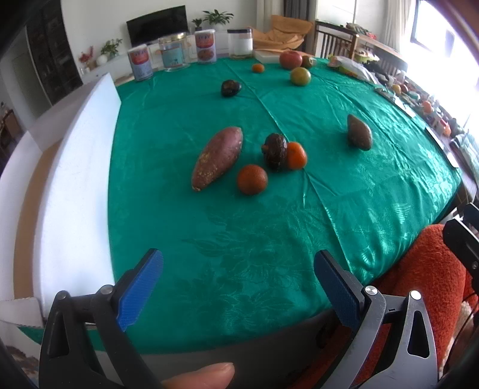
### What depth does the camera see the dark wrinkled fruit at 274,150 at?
approximately 19.3 cm

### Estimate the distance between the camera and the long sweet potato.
approximately 18.9 cm

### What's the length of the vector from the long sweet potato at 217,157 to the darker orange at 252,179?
approximately 4.3 cm

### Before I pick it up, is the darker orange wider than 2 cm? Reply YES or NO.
YES

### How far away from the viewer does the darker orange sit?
approximately 18.2 cm

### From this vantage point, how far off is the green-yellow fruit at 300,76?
approximately 33.6 cm

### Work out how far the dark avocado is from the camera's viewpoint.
approximately 30.4 cm

